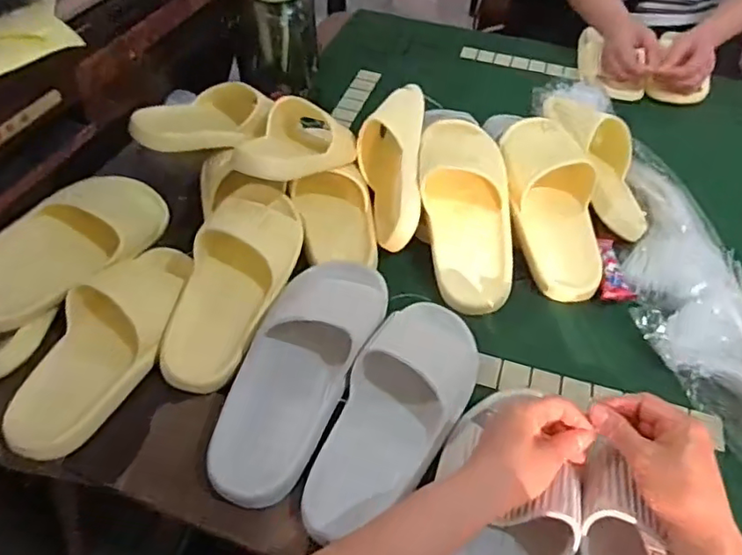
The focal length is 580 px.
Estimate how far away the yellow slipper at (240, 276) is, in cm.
60.6
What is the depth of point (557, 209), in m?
0.662
